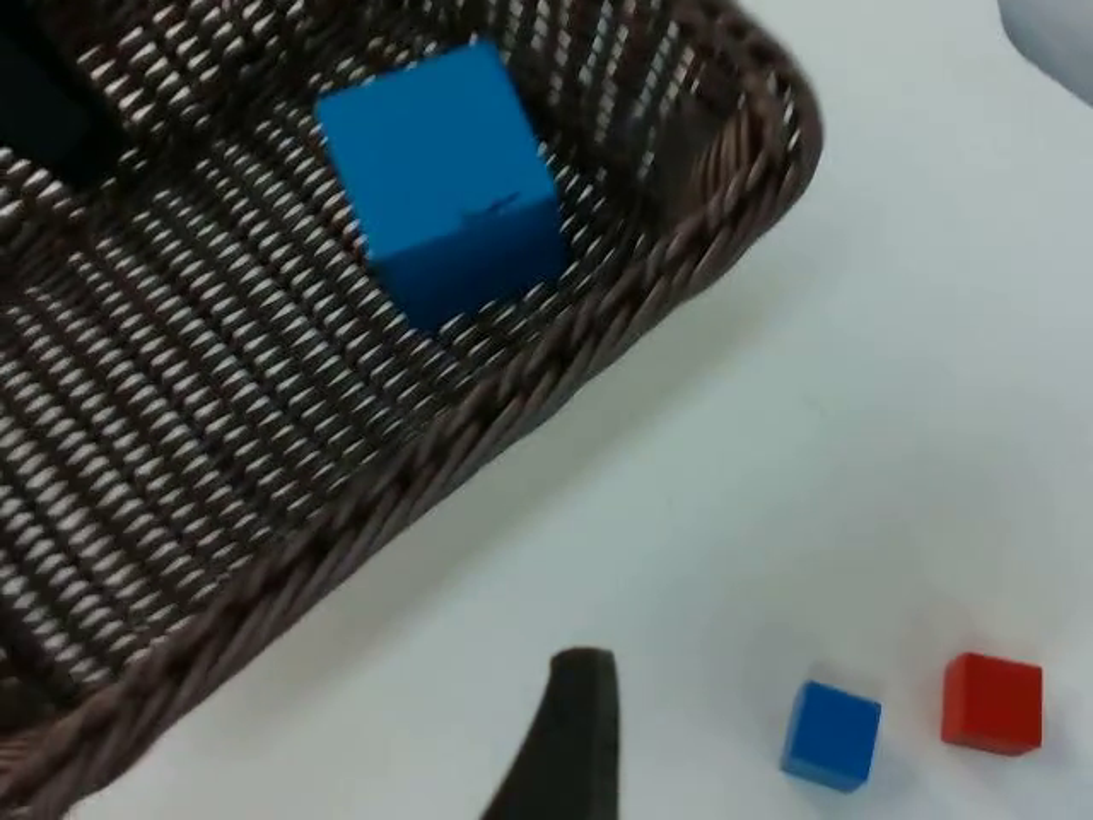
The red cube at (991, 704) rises 29 mm from the table.
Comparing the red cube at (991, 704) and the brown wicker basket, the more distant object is the brown wicker basket.
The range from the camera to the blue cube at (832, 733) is 380 mm.
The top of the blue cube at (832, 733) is 30 mm above the table.
